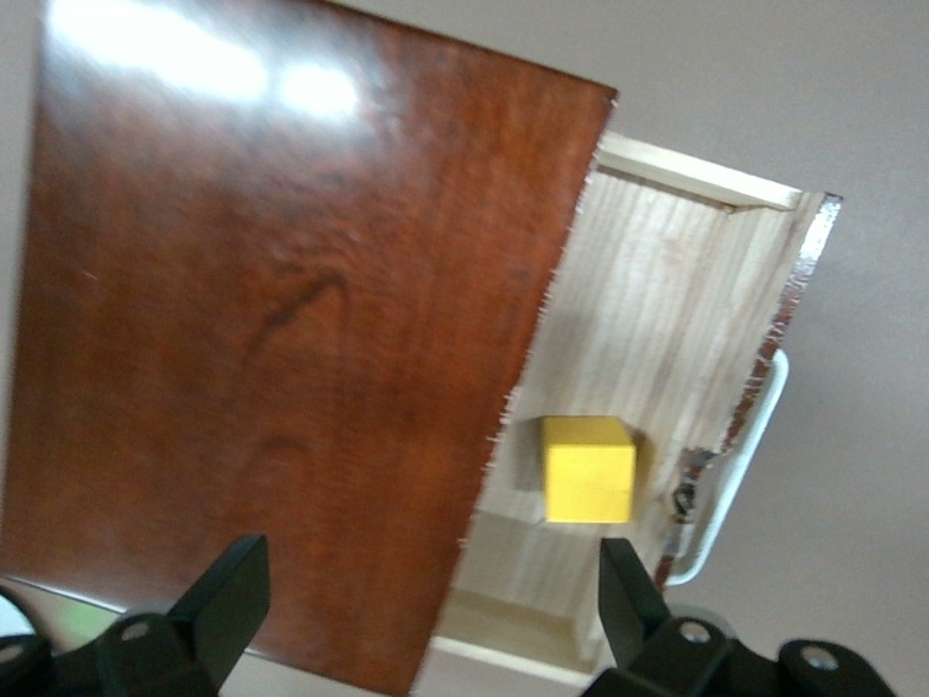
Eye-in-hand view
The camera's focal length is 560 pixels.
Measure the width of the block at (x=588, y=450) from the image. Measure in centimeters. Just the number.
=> 5.1
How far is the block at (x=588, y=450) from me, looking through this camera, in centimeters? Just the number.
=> 32.2
